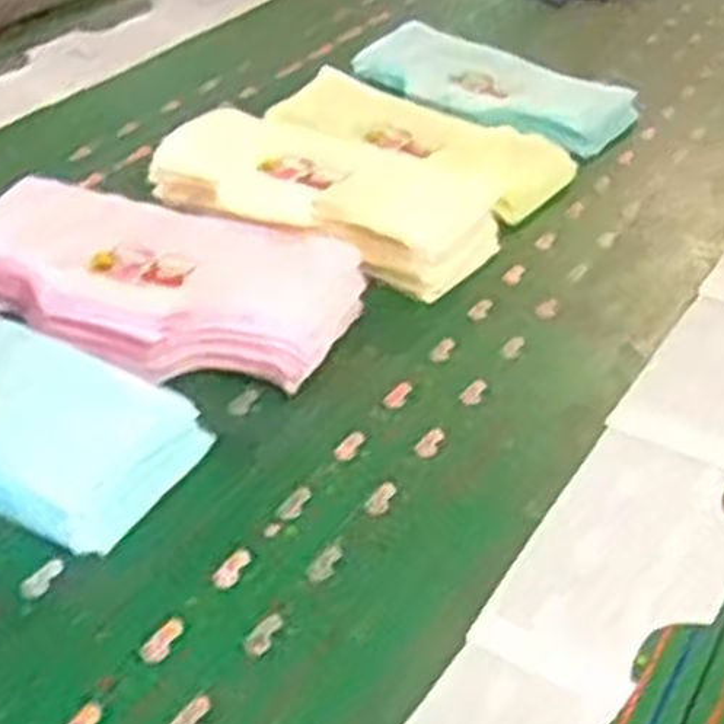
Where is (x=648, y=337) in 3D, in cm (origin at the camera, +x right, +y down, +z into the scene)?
(26.2, -2.3, 104.6)

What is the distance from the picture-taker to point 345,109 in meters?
1.341

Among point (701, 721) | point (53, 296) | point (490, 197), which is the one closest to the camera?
point (701, 721)

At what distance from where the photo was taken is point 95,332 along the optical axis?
3.146 feet

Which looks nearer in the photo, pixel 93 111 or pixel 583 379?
pixel 583 379

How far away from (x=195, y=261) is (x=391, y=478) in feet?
0.882

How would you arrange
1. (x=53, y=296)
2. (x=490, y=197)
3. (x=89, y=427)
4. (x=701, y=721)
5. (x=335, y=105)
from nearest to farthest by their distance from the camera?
(x=701, y=721) < (x=89, y=427) < (x=53, y=296) < (x=490, y=197) < (x=335, y=105)

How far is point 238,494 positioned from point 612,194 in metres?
0.633

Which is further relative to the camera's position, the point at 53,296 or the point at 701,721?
the point at 53,296

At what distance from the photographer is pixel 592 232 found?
1.205 meters

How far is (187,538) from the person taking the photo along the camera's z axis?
82.0 centimetres

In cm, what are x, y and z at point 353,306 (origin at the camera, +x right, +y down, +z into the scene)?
(-0.7, -4.9, 102.9)

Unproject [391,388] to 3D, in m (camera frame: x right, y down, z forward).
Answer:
(0.025, 0.022, 0.978)

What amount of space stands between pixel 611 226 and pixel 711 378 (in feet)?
0.871

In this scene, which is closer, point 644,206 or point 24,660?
point 24,660

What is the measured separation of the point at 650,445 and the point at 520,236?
0.327 m

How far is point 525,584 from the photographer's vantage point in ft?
2.599

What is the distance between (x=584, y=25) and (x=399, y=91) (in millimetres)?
438

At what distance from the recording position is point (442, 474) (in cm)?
89.0

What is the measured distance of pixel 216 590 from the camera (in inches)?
30.74

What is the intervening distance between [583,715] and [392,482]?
240 millimetres

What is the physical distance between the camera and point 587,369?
1.014 metres

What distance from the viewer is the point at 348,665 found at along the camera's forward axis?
734 mm
